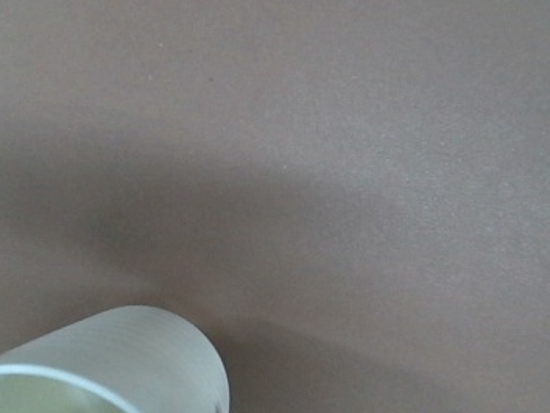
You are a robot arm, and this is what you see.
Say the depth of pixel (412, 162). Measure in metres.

0.222 metres.

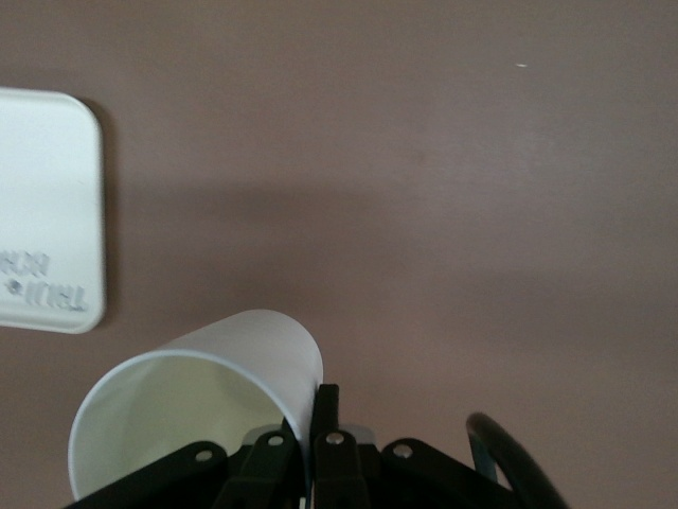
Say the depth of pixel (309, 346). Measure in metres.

0.193 metres.

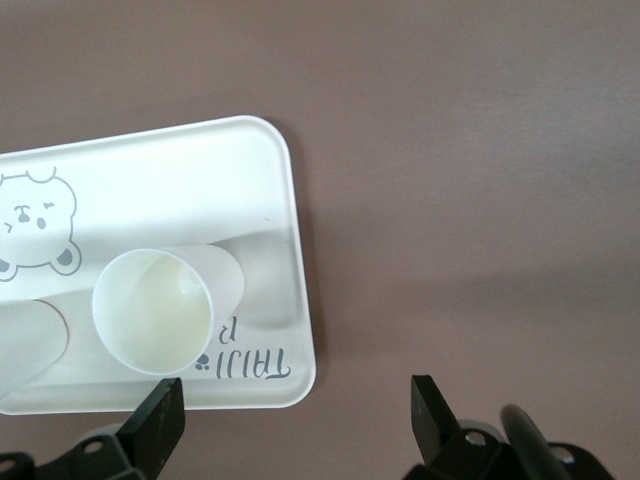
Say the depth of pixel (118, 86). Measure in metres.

0.297 metres.

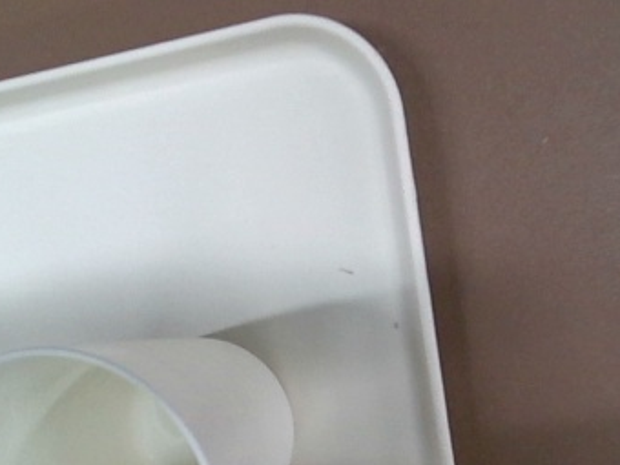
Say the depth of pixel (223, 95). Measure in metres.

0.227 metres.

